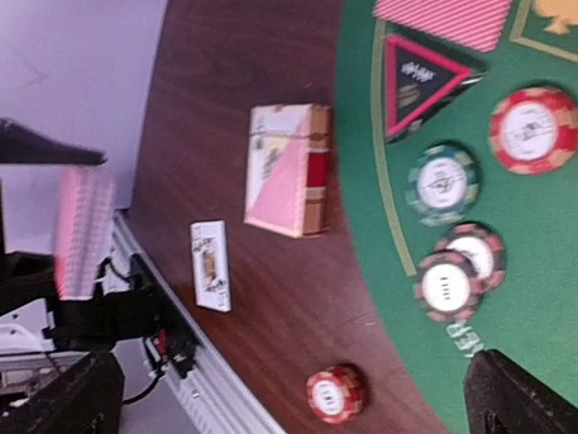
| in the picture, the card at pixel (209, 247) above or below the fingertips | above |
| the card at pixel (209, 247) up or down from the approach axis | down |
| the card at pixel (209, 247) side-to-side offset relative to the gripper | left by 8.1 centimeters |
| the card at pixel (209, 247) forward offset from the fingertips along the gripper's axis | 28.6 centimeters |
